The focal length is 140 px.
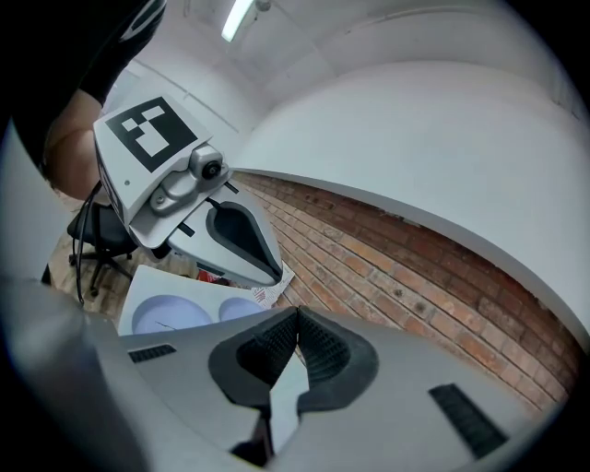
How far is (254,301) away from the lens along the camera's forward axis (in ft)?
2.38

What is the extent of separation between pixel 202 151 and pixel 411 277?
61.4 centimetres

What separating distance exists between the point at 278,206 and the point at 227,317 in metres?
0.82

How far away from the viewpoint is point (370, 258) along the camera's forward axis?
52.6cm

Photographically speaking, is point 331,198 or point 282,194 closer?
point 331,198

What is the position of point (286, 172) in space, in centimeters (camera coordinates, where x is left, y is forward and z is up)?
(7.9, 87.3, 44.0)

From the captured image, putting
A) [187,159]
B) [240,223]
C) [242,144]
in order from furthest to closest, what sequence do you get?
[242,144] → [240,223] → [187,159]

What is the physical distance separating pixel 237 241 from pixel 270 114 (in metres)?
3.32

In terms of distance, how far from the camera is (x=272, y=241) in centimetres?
14.7

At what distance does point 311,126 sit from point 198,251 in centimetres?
127.0

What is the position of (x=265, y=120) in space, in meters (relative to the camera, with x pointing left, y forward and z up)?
(0.663, 2.264, 2.382)

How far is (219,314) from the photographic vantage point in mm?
472

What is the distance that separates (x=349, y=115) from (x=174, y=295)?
1.35 meters

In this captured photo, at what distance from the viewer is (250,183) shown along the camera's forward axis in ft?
5.46

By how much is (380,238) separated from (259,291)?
0.68 m

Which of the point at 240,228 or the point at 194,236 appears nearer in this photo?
the point at 194,236

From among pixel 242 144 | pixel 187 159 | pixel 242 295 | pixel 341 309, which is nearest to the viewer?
pixel 187 159

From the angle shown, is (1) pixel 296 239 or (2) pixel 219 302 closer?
(2) pixel 219 302

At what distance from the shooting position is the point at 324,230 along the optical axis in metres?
0.72

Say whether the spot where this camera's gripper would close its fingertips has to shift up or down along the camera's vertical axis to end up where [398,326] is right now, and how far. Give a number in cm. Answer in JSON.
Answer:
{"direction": "down", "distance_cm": 24.9}

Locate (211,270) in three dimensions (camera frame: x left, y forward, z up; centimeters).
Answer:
(7.6, 11.0, -2.7)

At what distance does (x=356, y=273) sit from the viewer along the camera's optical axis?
539 millimetres

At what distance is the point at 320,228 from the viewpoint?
2.407ft

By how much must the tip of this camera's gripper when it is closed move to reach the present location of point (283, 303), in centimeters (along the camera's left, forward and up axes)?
(7.1, 59.2, -28.6)

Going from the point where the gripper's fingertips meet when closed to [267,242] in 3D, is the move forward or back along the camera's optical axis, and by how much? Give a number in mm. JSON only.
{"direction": "forward", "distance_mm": 34}

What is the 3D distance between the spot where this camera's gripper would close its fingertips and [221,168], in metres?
0.14

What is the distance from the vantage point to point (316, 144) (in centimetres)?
79.6
